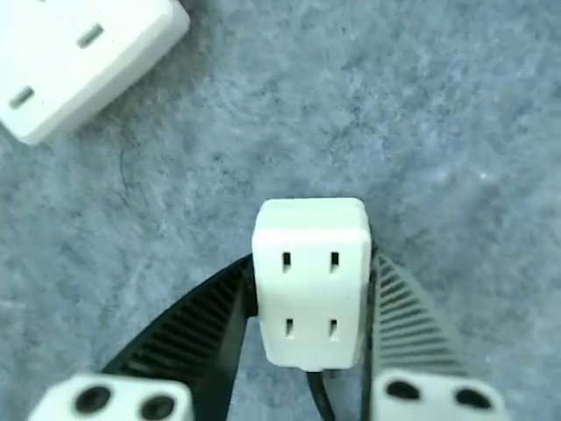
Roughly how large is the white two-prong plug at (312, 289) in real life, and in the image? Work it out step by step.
Real size ≈ 5.4 cm
Opposite edges: (312, 198), (312, 371)
Size in pixels = 371 - 198 = 173 px
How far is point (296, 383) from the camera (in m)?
0.150
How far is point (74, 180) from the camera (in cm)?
12.6
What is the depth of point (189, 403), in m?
0.073
